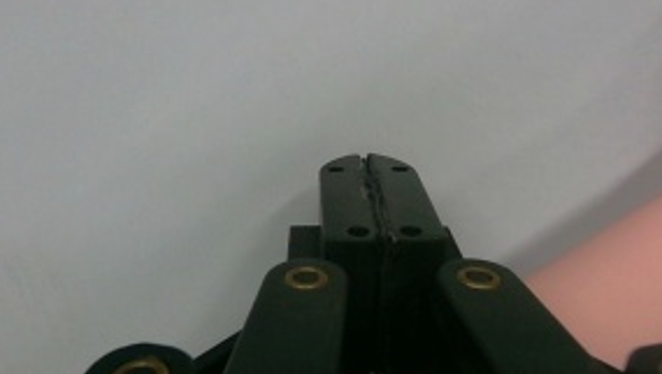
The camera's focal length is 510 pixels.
Input: Which lies at the greater depth: the surface at x=533, y=265 or the surface at x=10, y=91?
Output: The surface at x=10, y=91 sits farther back.
Input: Please report the distance between the lens and the surface at x=567, y=66. No need to be exact.
Output: The depth is 12 centimeters.
Input: what depth is the surface at x=293, y=207 at
No need to be exact.
Output: Looks like 12 centimeters.
Input: What is the Euclidean distance between the surface at x=639, y=80 and the surface at x=233, y=245? No need to be exact.
Output: They're about 10 centimeters apart.
Input: Depth estimate for the surface at x=242, y=279, please. No need to be exact.
Output: 11 centimeters from the camera.
Input: The surface at x=639, y=80 — depth? No need to be exact.
Output: Looks like 12 centimeters.
